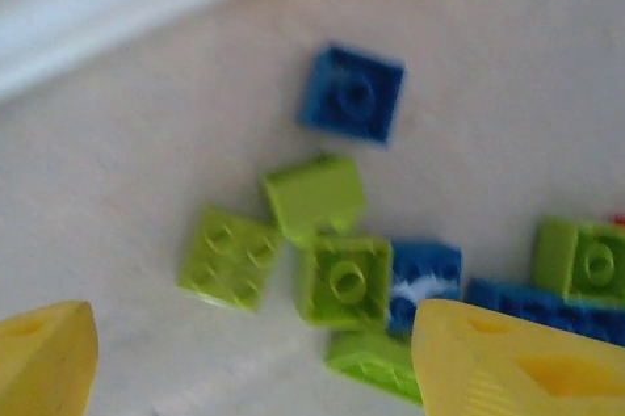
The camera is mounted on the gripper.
1. Which vertical edge of the picture, right or left, is nearest to the longer lime brick near (586, 261)?
a. right b. left
a
2. If the longer lime brick near (586, 261) were mistakenly moved to exactly where the blue brick near (352, 95) is, would it shift to the left or right?
a. left b. right
a
3. If the photo were flipped upside down, which of the longer lime brick near (586, 261) or the blue brick near (352, 95) would end up nearer the bottom edge?
a. the longer lime brick b. the blue brick
b
